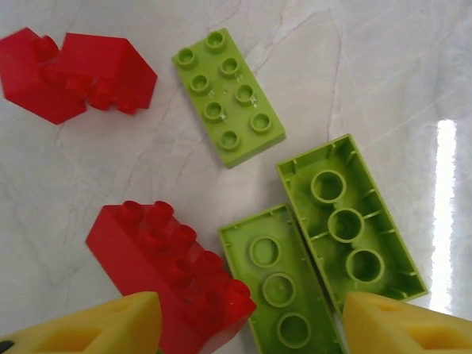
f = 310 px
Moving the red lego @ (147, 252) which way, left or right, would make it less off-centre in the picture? right
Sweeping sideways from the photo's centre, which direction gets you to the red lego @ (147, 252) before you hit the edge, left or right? left
